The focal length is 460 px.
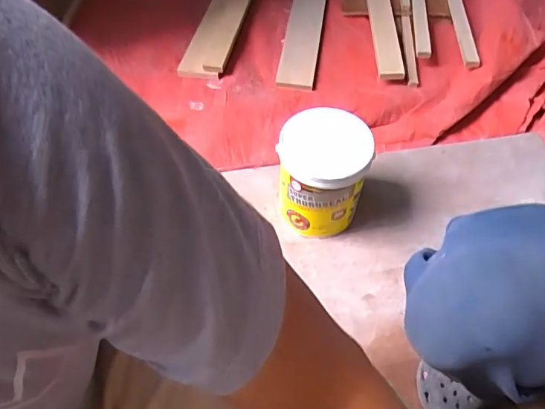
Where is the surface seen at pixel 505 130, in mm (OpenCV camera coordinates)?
(601, -191, 1195)

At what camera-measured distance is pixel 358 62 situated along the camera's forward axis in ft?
4.209

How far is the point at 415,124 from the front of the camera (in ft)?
3.764

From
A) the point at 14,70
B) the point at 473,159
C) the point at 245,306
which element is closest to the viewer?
the point at 14,70

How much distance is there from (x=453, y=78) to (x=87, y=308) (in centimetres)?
121.8

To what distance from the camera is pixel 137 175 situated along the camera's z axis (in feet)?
0.552

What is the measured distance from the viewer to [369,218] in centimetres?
103.2

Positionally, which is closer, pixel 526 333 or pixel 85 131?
pixel 85 131

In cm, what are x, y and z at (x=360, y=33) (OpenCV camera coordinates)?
(26.0, -50.2, 136.3)

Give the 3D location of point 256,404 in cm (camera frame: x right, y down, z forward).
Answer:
(-0.9, 12.1, 28.0)

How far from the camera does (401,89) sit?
3.928ft

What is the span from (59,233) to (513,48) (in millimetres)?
1390

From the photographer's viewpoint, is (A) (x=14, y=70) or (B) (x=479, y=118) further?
(B) (x=479, y=118)

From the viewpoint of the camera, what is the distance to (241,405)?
0.284 metres

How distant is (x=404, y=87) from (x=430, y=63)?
0.137 m

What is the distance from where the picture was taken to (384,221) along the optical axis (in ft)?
3.356

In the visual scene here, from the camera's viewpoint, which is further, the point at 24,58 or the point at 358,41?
the point at 358,41

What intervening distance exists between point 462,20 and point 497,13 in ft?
0.514

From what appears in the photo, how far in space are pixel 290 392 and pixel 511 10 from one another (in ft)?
4.665

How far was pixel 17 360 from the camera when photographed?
0.693 feet

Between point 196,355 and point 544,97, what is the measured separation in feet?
4.117

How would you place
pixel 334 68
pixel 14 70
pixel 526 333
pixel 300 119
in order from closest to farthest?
pixel 14 70 → pixel 526 333 → pixel 300 119 → pixel 334 68

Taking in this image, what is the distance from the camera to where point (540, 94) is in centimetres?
119.5
